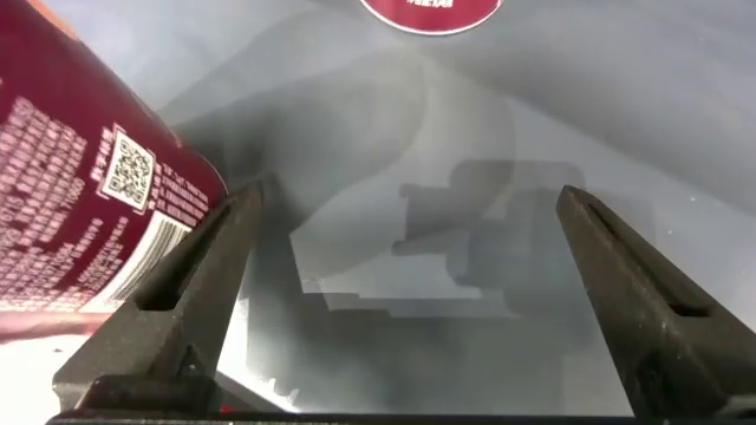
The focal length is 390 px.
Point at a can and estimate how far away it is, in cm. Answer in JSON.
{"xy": [437, 18], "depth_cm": 16.0}
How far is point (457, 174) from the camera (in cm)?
14.8
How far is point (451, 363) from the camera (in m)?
0.13
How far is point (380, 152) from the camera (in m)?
0.15
